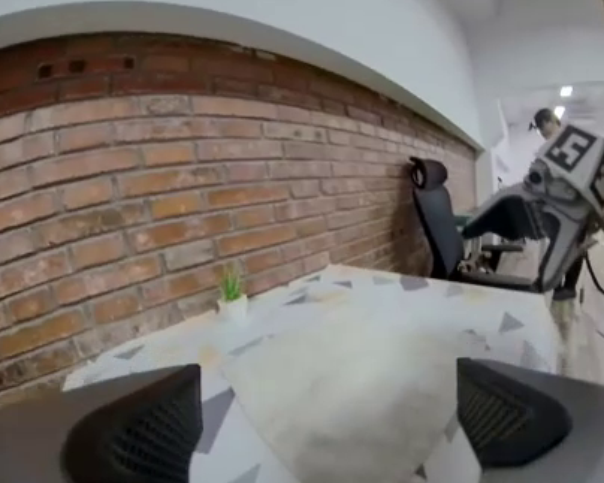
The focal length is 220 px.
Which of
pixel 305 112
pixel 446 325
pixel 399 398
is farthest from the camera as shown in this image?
pixel 305 112

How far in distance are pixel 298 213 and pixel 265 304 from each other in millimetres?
285

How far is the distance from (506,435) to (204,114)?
2.183ft

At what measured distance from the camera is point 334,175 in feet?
2.496

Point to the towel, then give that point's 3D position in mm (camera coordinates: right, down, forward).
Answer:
(346, 402), at (46, 182, 213)

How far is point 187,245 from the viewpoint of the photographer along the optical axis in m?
0.488

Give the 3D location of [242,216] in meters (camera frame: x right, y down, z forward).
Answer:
(-0.150, -0.065, 0.569)

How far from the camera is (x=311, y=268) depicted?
0.710 meters

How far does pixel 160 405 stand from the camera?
2.78 inches

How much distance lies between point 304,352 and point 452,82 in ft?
6.427

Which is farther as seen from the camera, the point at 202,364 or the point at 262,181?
the point at 262,181

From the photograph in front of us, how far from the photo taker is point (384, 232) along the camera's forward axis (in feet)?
3.162

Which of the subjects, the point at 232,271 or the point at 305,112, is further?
the point at 305,112

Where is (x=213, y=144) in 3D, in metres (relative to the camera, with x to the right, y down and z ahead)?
(-0.216, -0.235, 0.514)

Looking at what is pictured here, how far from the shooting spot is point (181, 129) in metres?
0.467

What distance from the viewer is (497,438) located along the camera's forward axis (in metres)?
0.050

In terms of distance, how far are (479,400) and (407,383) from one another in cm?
18.5

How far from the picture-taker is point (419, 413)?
0.174m
